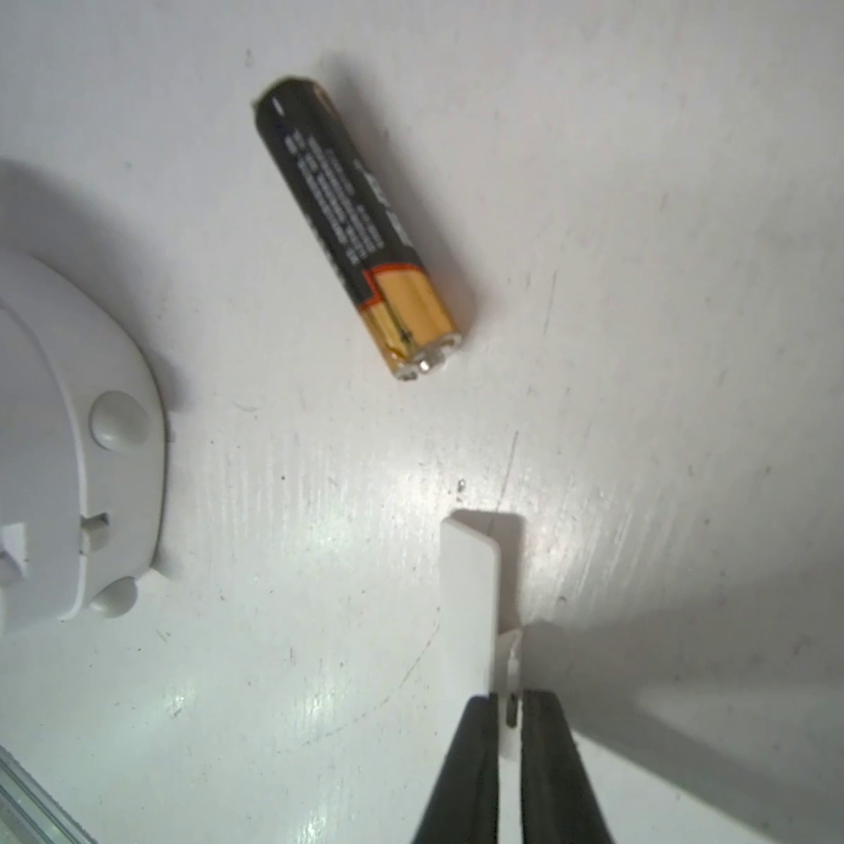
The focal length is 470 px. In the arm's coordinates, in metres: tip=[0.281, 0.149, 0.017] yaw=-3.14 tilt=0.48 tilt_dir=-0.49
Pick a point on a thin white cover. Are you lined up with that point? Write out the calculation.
Thin white cover: at (472, 577)
Spot straight below the gripper: (489, 693)
Error right in the picture ~ -0.004 m
Error up in the picture ~ 0.023 m
Picture right, in the arm's axes = (cos(yaw), sin(yaw)) = (cos(-3.14), sin(-3.14)) = (-1.000, -0.002)
Picture up, in the arm's axes = (-sin(yaw), cos(yaw)) = (0.002, -1.000)
Move = error right * picture right + error up * picture up = -0.004 * (-1.000, -0.002) + 0.023 * (0.002, -1.000) = (0.004, -0.023) m
New position = tip + move = (0.281, 0.149) + (0.004, -0.023) = (0.285, 0.126) m
Length of the move = sqrt(0.004**2 + (-0.023)**2) = 0.023 m
Lined up (within 0.02 m)? 0.023 >= 0.02, so no
